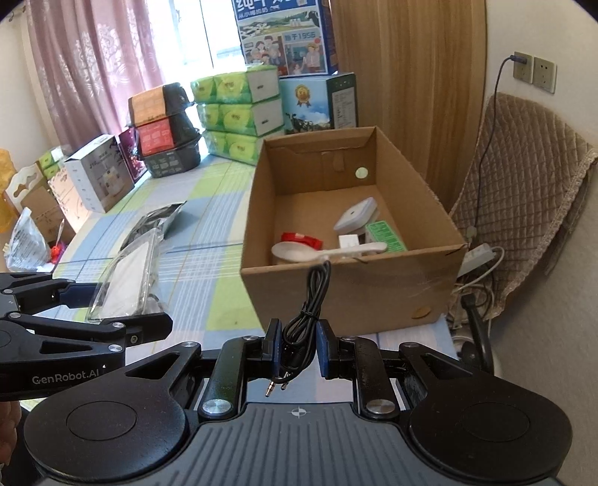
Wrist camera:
Give me the difference in range between the spot at [163, 70] and the spot at [478, 260], the first being farther. (in centimeters) No need to be exact.
The spot at [163, 70] sits 53 cm further back.
Which is the more faraway one, the spot at [129, 49] or the spot at [305, 169]?
I'd go with the spot at [129, 49].
Who is nearer to the camera, the spot at [69, 289] or the spot at [407, 115]?
Closer: the spot at [69, 289]
Estimate the distance between the camera and the spot at [438, 49]. (in centimeters) No need to be exact.
About 57 cm from the camera.
What's the as-the-crow-flies distance from the spot at [407, 115] to the spot at [438, 49] in centimeters? No need to be exact.
The distance is about 25 cm.
